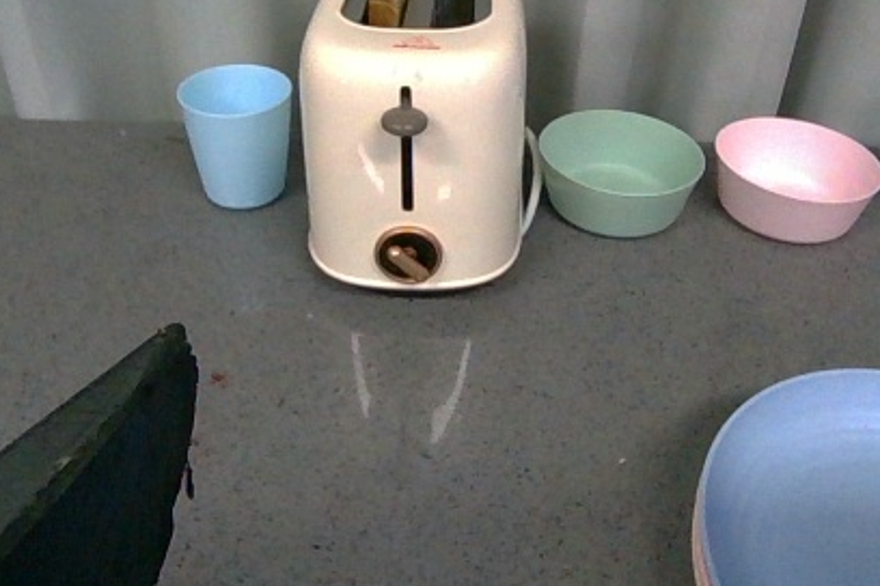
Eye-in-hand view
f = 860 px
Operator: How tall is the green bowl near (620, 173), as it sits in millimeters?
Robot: Its top is 43 millimeters up.
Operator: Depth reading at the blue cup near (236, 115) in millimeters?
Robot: Somewhere near 569 millimeters.
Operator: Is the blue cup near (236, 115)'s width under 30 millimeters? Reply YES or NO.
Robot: NO
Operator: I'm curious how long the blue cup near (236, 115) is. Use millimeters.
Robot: I'd say 109 millimeters.
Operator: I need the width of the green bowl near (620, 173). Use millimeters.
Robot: I'd say 115 millimeters.
